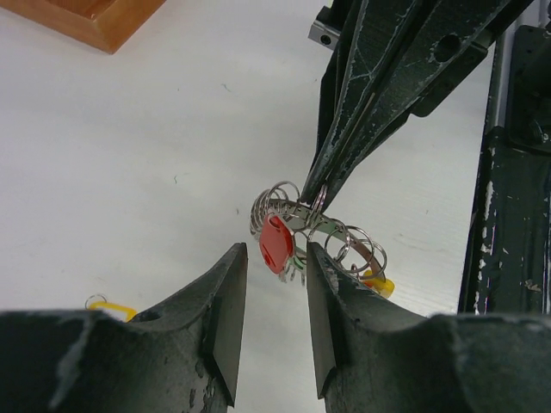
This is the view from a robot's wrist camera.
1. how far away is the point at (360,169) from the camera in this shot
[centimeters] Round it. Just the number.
37
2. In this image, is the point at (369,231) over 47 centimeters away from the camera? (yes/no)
no
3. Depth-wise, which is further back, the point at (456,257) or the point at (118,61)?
point at (118,61)
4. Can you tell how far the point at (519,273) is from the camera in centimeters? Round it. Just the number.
32
